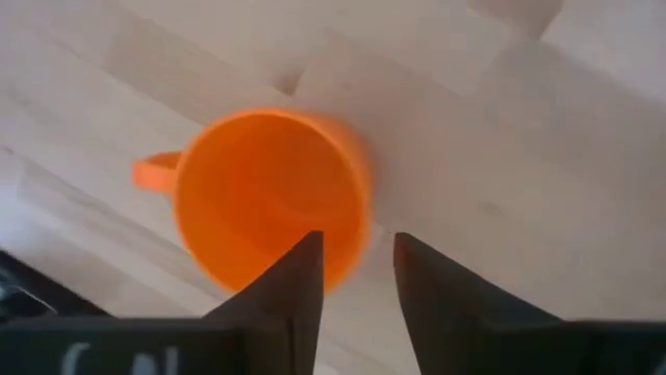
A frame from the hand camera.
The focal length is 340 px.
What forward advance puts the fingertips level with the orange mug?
Roughly 4.5 inches
